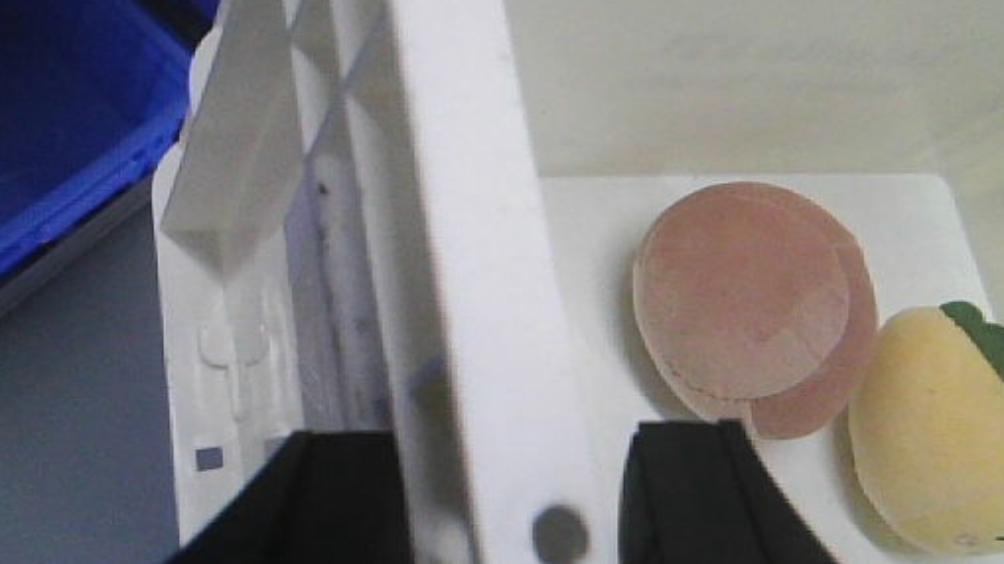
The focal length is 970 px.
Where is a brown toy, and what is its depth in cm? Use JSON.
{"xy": [746, 298], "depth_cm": 32.1}
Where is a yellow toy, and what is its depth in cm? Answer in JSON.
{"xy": [953, 436], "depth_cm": 33.5}
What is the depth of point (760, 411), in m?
0.309
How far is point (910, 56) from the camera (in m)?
0.337
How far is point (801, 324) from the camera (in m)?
0.313
